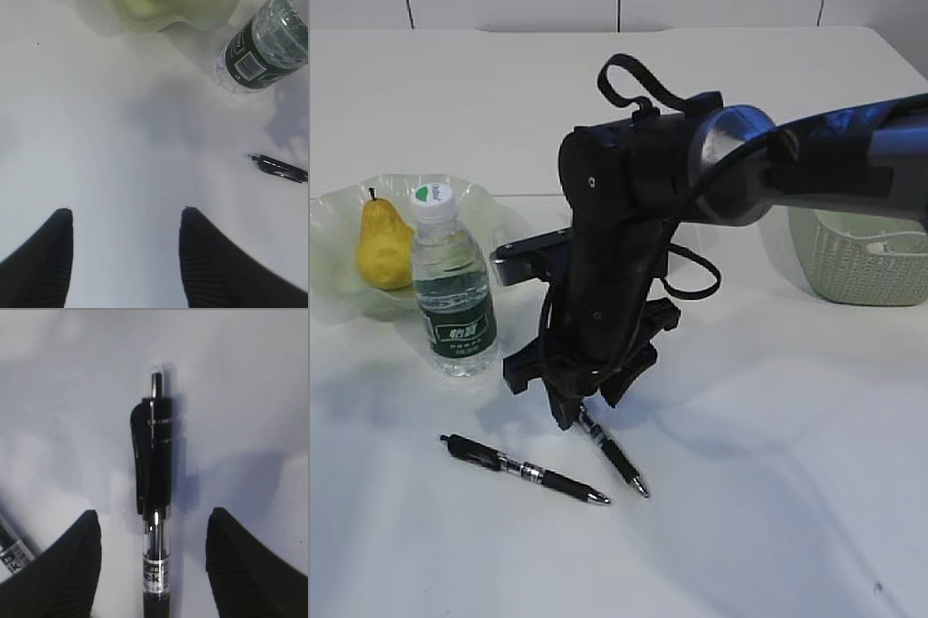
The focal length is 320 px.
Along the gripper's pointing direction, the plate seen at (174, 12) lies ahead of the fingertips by 0.25 m.
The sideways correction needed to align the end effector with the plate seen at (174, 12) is 0.05 m right.
